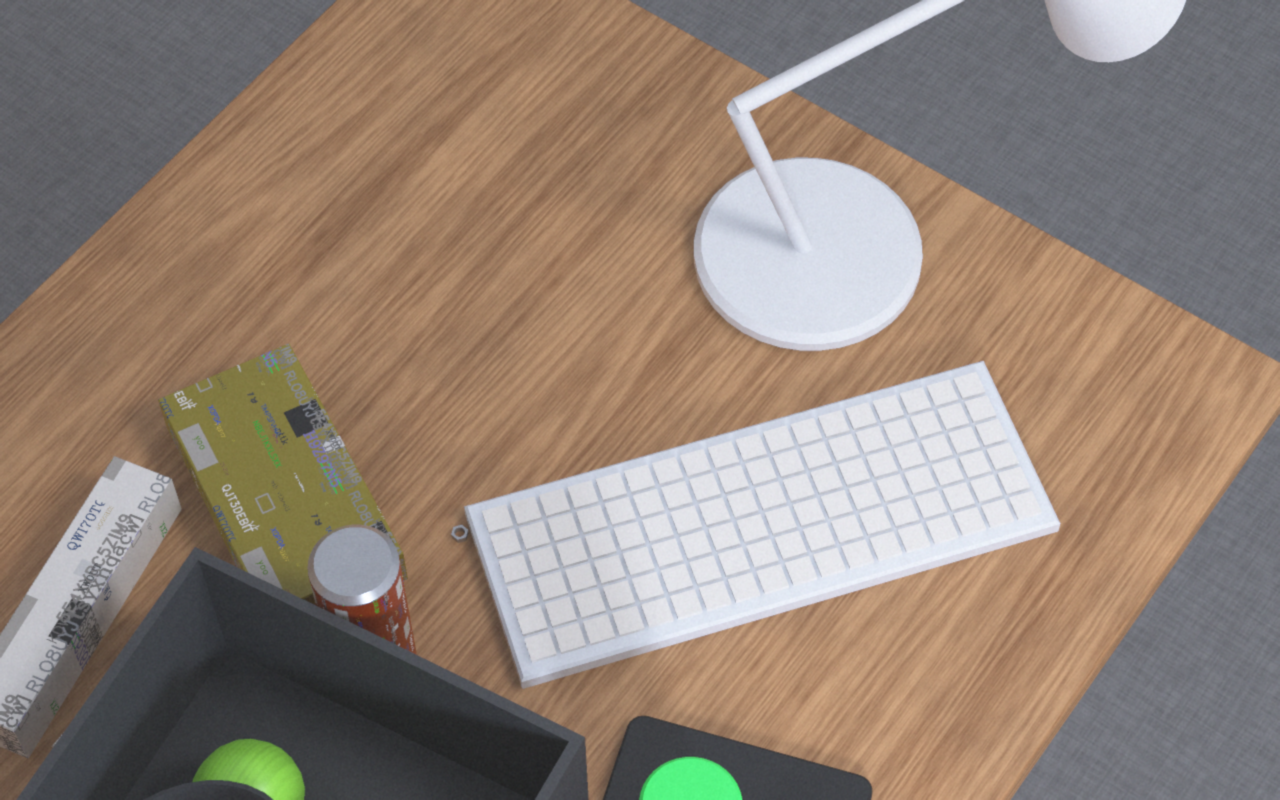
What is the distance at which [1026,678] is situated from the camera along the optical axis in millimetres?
1534

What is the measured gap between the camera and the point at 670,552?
1563 millimetres

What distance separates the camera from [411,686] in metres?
1.44

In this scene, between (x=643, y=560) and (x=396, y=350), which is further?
(x=396, y=350)

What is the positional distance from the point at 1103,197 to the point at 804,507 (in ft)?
4.51

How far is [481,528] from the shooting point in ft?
5.17

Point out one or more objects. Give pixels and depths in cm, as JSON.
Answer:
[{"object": "box", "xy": [79, 597], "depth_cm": 152.1}]

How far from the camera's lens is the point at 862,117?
2.91 metres

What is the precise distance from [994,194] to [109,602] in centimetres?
154.9

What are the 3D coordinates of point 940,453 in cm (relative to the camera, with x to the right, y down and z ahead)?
(19.4, 3.5, 160.0)

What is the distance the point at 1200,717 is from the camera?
8.220ft

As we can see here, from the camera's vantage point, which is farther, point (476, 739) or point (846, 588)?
point (846, 588)

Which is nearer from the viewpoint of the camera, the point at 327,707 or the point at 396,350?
the point at 327,707

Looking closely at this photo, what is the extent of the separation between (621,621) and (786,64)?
1.53m

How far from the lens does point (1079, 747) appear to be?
2.49m

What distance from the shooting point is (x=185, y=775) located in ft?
4.92

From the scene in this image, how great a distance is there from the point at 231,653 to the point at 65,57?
1.59 m

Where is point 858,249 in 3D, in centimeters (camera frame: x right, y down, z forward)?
(14.9, -10.2, 168.4)
